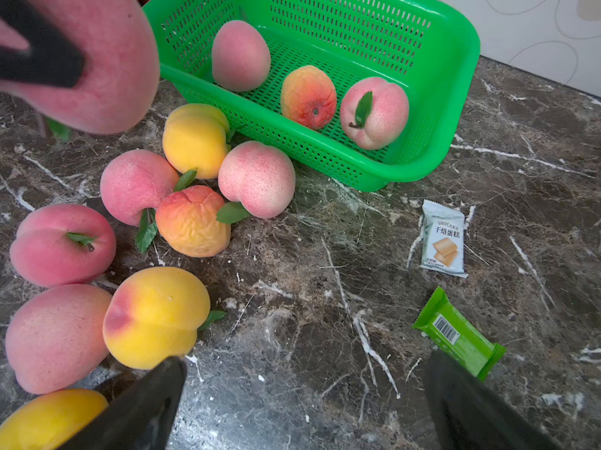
pixel x=326, y=63 camera distance - 41 centimetres
farther object (pixel x=431, y=209 | pixel x=412, y=89) - Pixel x=412, y=89
distance camera to pixel x=226, y=74 - 33 centimetres
lens-to-pixel x=305, y=282 distance - 29 centimetres
real distance pixel x=326, y=63 to pixel x=226, y=74 - 17 centimetres
depth reading for pixel x=480, y=340 - 26 centimetres
lens-to-pixel x=567, y=363 distance - 27 centimetres
